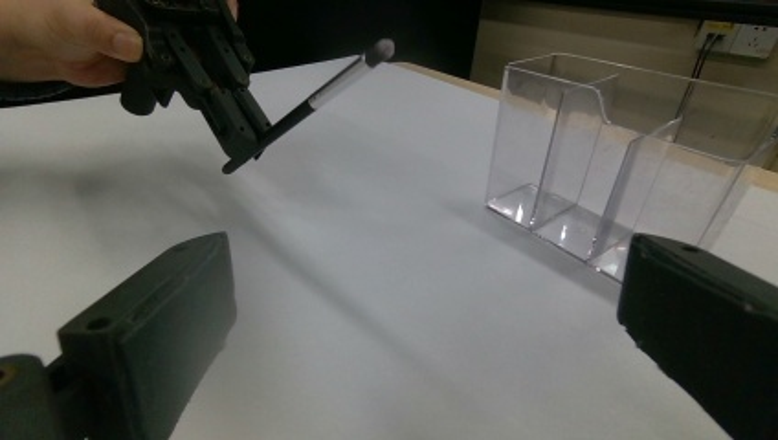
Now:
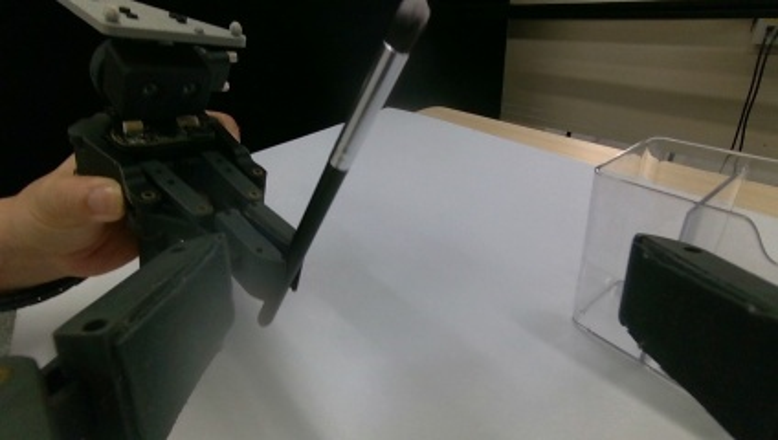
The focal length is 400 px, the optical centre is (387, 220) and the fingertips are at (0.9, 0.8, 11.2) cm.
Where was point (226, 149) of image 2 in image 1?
[225, 27]
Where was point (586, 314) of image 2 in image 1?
[495, 202]
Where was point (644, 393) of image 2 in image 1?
[527, 248]
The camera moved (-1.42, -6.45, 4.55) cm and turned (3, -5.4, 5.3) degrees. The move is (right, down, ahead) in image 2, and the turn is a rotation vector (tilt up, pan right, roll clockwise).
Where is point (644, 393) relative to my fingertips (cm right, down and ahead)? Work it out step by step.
In image 1: (527, 248)
Lens distortion: small
With the camera's turn undone = (527, 248) rotated by (-3, 5.4, -5.3) degrees = (575, 255)
Shift in y = 255 - 393 = -138 px
Pixels from centre = 255 - 220 = 35 px
Depth = (focal length · move down - pixels from centre · move ahead) / shift = (400 · (-6.45) - 35 · 4.55) / (-138) = (-2580 - 159.25) / (-138) = -2739.25 / (-138) = 19.8 cm
Right of the camera ≈ 12.9 cm
Down from the camera ≈ 8.7 cm
From the fingertips = (right, down, depth) - fingertips = (12.9, 8.7, 19.8) - (0.9, 0.8, 11.2) = (12.0, 7.9, 8.6) cm
If I closed now, would that point be between the fingertips? no
